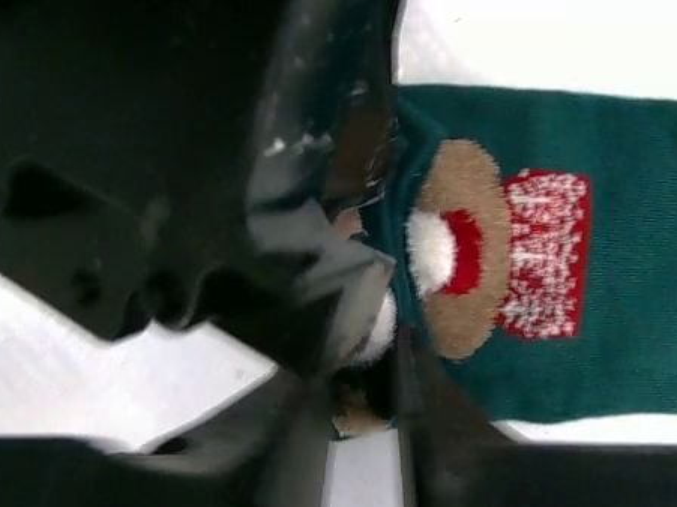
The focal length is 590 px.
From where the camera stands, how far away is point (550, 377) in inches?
5.90

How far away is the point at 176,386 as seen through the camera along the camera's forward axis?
0.155 metres

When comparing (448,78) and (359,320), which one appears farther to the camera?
(448,78)

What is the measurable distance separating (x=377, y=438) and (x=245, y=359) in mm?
41

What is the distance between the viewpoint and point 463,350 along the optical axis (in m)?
0.145

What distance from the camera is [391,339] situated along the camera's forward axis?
130 millimetres

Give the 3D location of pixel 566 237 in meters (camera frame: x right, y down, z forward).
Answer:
(0.059, -0.004, 0.148)

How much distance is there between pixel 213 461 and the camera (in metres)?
0.065

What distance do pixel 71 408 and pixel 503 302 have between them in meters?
0.113

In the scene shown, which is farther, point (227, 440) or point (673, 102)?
point (673, 102)

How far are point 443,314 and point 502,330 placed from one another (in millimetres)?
17

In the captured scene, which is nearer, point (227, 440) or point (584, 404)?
point (227, 440)

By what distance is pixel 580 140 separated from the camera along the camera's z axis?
149mm

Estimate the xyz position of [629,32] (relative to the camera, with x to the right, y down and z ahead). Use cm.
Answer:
(7.7, -5.8, 14.9)

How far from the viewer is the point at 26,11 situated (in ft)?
0.163

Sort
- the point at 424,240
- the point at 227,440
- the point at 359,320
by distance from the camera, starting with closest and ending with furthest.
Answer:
the point at 227,440, the point at 359,320, the point at 424,240

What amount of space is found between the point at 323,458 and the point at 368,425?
0.018m

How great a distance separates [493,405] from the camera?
0.490 feet

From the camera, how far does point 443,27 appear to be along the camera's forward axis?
148 mm

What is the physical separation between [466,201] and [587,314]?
4.6 cm

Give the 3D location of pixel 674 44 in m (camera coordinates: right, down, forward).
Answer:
(0.089, -0.056, 0.150)

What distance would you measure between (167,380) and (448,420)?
0.093 m

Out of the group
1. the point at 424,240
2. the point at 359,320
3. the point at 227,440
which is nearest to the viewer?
the point at 227,440
